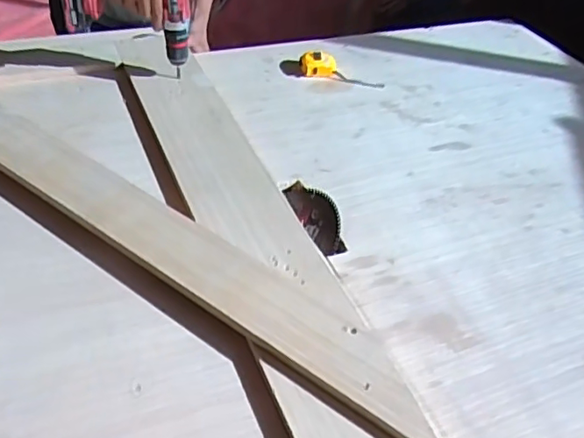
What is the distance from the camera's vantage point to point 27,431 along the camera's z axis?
2.063ft

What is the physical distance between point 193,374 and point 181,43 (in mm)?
650

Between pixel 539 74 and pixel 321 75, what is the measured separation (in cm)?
53.9

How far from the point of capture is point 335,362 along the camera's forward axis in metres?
0.68

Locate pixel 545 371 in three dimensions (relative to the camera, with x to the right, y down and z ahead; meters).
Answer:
(0.330, 0.199, 0.749)

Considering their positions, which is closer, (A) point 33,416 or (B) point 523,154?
(A) point 33,416

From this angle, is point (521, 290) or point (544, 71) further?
point (544, 71)

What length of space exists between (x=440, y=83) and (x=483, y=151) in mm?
231

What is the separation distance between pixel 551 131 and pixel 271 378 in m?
0.83

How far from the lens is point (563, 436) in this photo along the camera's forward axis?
681mm

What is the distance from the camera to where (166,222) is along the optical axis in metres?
0.82

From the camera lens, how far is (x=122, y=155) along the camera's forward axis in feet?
3.23

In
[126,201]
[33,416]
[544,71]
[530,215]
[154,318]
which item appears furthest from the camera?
[544,71]

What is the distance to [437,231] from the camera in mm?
929

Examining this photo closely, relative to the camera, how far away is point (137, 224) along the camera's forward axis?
0.81m

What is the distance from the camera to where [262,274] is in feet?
2.56

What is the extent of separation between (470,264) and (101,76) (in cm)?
80.3

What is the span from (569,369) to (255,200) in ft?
1.65

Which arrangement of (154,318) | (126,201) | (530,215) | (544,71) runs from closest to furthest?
(154,318) < (126,201) < (530,215) < (544,71)

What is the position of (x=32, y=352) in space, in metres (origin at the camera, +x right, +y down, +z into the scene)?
(-0.314, 0.162, 0.696)

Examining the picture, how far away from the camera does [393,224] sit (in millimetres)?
929

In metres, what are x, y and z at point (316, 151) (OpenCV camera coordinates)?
(0.046, -0.125, 1.060)
